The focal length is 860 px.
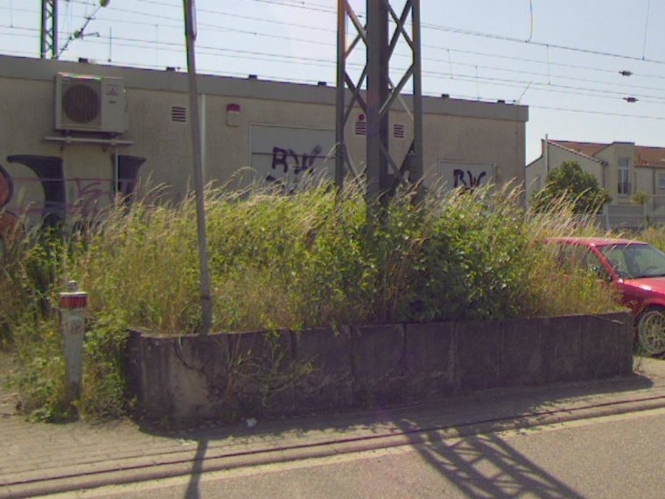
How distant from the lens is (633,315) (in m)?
9.80

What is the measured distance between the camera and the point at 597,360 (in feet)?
26.4

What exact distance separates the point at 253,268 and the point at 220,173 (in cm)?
548

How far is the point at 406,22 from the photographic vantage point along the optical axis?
322 inches

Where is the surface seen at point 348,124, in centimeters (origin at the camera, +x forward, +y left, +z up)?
(1405, -28, 197)

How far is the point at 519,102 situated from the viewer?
1550 centimetres

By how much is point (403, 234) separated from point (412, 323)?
29.8 inches

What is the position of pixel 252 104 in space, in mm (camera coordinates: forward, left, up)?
(13278, 1223, 2138)

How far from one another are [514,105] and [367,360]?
9.72m

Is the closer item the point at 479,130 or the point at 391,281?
the point at 391,281

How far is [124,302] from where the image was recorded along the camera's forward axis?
24.2ft

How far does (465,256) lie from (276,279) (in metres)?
1.64

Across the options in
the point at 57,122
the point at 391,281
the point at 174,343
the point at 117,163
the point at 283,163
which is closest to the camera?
the point at 174,343

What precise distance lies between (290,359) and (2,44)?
7.48m

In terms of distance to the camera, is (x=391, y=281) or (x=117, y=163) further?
(x=117, y=163)

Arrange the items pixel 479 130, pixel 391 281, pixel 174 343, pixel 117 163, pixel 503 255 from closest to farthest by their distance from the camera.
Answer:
pixel 174 343, pixel 391 281, pixel 503 255, pixel 117 163, pixel 479 130

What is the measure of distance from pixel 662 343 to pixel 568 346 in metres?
2.34

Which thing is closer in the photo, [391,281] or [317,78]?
[391,281]

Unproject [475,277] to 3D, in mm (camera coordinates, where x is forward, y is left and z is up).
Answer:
(7386, -1240, -224)

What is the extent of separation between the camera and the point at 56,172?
473 inches

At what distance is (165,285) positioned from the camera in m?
6.87

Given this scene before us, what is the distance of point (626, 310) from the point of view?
9099 millimetres

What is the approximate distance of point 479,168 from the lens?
1515cm
